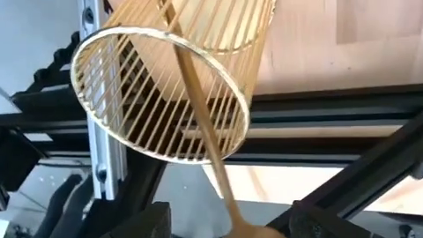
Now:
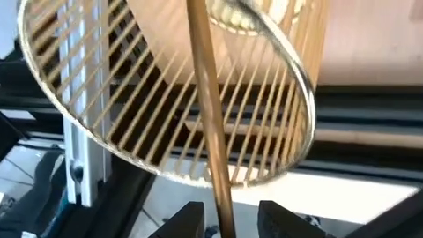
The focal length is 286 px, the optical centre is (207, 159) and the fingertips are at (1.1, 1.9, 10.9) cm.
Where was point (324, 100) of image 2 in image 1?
[282, 105]
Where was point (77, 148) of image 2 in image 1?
[101, 155]
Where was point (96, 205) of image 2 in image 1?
[118, 198]
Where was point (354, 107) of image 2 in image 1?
[309, 109]
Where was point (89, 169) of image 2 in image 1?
[111, 170]
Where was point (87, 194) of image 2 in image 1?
[110, 189]
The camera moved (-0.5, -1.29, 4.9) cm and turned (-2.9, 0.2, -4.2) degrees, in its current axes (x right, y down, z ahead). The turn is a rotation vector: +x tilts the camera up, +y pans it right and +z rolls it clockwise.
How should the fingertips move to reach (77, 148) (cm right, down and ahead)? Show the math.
In image 1: (101, 155)
Lens distortion: small
Without the rotation = (101, 155) rotated by (2.9, -0.2, 4.2) degrees = (101, 133)
Shift in x = 101 − 77 = 24 px
Pixels from centre = 101 − 207 = -106 px
Depth = (focal length × move right − pixels from centre × move ahead) ÷ shift = (286 × (-0.5) − (-106) × 4.9) ÷ 24 = (-143 − (-519.4)) ÷ 24 = 376.4 ÷ 24 = 15.7 cm
Right of the camera = (x − centre x) × depth ÷ focal length = (77 − 207) × 15.7 ÷ 286 = -7.1 cm
Down from the camera = (y − centre y) × depth ÷ focal length = (148 − 159) × 15.7 ÷ 286 = -0.6 cm
Offset = (right, down, depth) − fingertips = (-7.1, -0.6, 15.7) − (1.1, 1.9, 10.9) = (-8.2, -2.5, 4.8) cm
Between the fingers? no
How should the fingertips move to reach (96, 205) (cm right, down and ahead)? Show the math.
In image 1: (118, 198)
Lens distortion: small
Without the rotation = (118, 198) rotated by (2.9, -0.2, 4.2) degrees = (115, 177)
Shift in y = 177 − 205 = -28 px
Pixels from centre = 177 − 159 = 18 px
Depth = (focal length × move down − pixels from centre × move ahead) ÷ shift = (286 × (-1.29) − 18 × 4.9) ÷ (-28) = (-368.94 − 88.2) ÷ (-28) = -457.14 ÷ (-28) = 16.3 cm
Right of the camera = (x − centre x) × depth ÷ focal length = (96 − 207) × 16.3 ÷ 286 = -6.3 cm
Down from the camera = (y − centre y) × depth ÷ focal length = (205 − 159) × 16.3 ÷ 286 = 2.6 cm
Offset = (right, down, depth) − fingertips = (-6.3, 2.6, 16.3) − (1.1, 1.9, 10.9) = (-7.4, 0.7, 5.4) cm
Between the fingers? no
